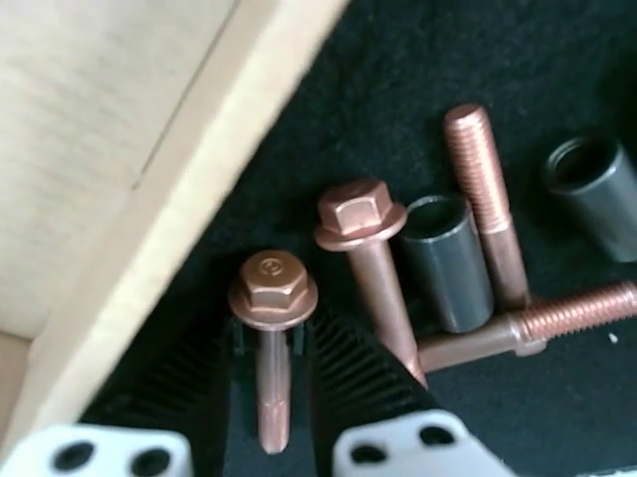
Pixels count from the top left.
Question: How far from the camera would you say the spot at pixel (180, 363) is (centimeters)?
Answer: about 9.0 cm

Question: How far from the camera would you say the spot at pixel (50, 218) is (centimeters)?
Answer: about 9.4 cm

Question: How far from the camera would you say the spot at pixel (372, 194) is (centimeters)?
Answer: about 9.5 cm

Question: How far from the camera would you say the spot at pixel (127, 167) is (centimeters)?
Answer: about 9.0 cm

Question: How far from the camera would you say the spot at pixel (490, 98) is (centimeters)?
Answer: about 9.7 cm

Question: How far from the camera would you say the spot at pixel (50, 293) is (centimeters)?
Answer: about 10.4 cm

